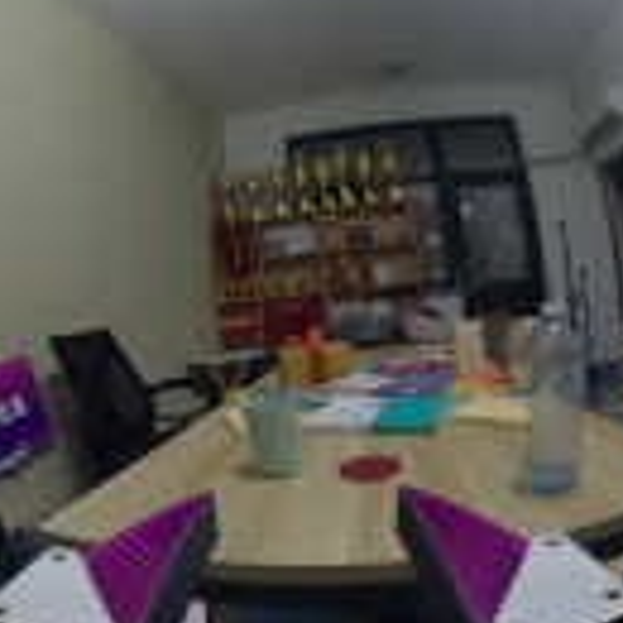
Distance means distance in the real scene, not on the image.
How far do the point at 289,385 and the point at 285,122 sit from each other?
11.135 feet

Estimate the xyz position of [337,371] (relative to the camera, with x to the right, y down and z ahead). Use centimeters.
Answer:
(7.3, 16.4, 114.7)

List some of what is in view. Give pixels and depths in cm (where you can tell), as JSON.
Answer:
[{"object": "wooden table", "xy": [342, 529], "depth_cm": 40.6}, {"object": "pale cup", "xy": [275, 428], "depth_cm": 54.7}, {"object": "dark office chair", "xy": [103, 385], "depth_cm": 166.8}, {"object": "clear bottle", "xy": [553, 409]}]

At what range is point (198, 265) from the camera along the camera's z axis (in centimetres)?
343.7

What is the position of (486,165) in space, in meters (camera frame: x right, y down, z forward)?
(1.651, -1.398, 3.550)

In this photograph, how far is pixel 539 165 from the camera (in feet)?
11.19

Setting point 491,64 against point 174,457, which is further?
point 491,64

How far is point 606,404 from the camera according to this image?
6.702ft

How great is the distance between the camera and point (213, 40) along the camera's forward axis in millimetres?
2511

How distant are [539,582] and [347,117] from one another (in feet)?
13.54

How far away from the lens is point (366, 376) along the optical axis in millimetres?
1142

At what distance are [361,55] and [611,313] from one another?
10.788 ft

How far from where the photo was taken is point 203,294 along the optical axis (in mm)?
3527

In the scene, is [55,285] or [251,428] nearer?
[251,428]

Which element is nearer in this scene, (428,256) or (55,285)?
(55,285)

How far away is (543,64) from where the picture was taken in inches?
113.99

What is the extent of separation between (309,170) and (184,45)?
63.71 inches

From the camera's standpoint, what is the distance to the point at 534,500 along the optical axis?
14.85 inches
